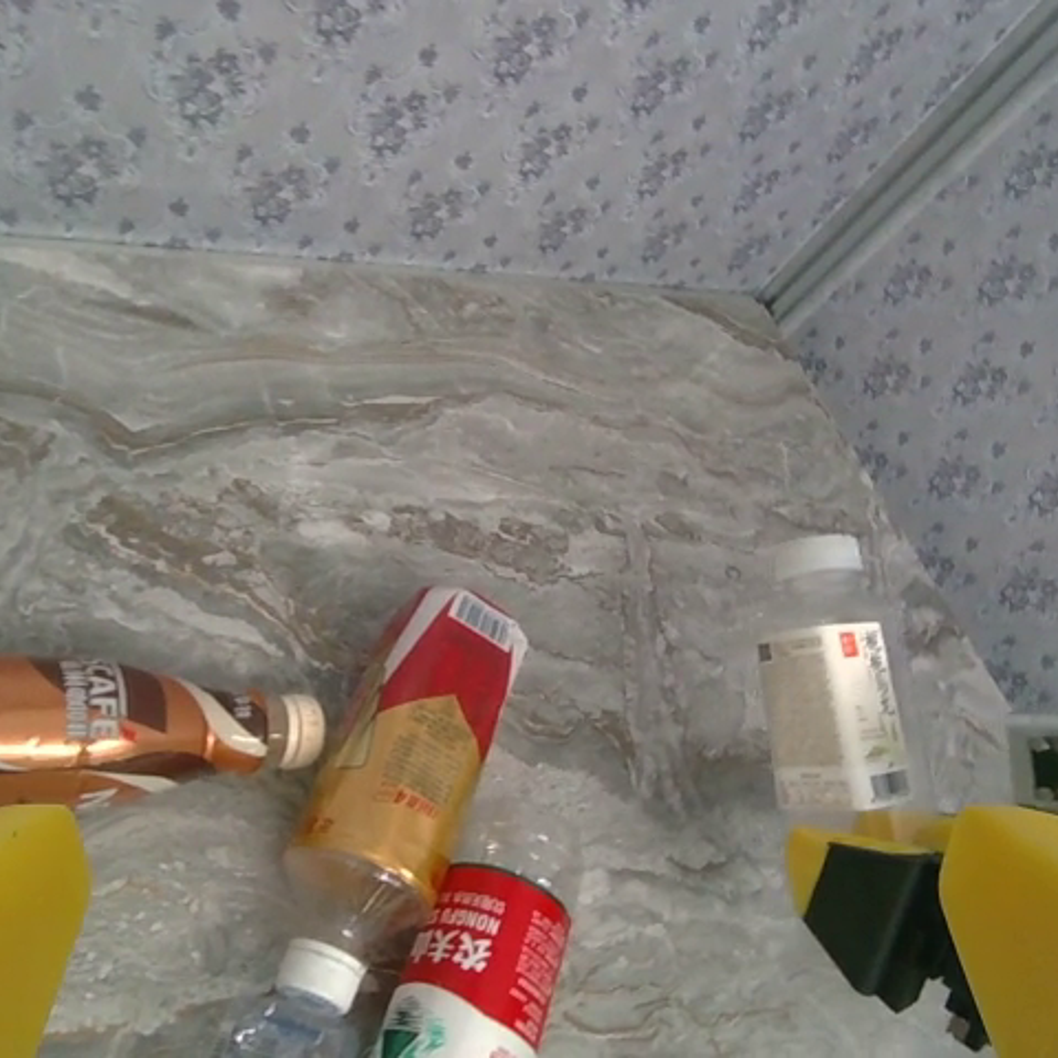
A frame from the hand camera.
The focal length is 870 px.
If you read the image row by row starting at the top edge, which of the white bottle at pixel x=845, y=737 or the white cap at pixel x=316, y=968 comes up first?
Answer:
the white bottle
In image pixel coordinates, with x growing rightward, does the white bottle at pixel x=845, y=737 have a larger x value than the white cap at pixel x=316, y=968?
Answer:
yes
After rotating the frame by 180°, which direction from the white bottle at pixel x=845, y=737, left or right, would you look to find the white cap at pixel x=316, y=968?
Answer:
right
